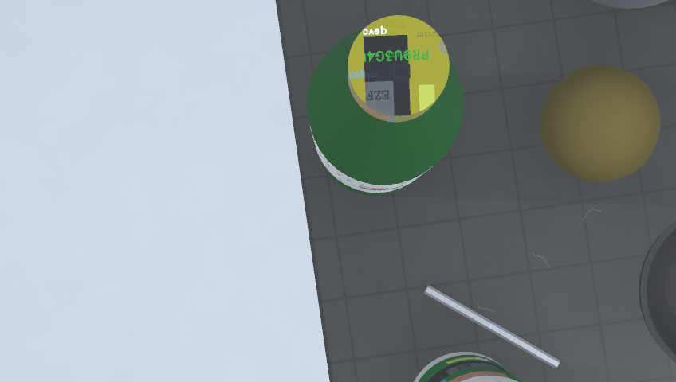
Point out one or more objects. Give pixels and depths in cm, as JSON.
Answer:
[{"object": "ball", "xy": [599, 123], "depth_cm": 49.0}]

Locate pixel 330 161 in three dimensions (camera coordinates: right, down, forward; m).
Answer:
(-0.003, -0.011, 0.422)

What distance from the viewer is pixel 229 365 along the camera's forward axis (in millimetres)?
1401

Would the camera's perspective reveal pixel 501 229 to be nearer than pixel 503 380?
No

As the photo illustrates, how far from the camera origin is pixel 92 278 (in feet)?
4.615

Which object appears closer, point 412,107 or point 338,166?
point 412,107

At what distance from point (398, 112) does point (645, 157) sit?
0.749 ft

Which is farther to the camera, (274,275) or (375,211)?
(274,275)

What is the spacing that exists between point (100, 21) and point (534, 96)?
3.226ft

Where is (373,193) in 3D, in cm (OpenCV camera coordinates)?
(1.7, 0.1, 52.2)

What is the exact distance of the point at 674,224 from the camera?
512 millimetres

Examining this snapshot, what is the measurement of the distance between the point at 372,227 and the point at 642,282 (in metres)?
0.134

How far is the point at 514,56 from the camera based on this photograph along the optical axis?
54.8 centimetres

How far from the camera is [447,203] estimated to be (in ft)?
1.789

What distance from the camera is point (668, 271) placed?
21.24 inches

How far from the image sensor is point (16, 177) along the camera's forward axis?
4.633ft

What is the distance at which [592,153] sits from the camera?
1.626ft
